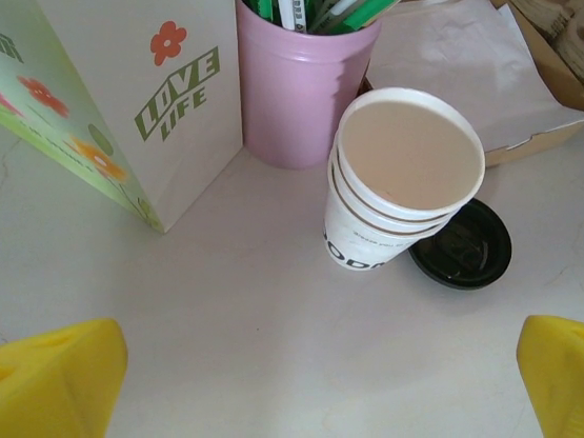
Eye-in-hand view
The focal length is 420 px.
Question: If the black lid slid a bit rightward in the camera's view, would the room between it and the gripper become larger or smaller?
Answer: larger

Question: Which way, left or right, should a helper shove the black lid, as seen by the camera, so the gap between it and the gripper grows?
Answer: right

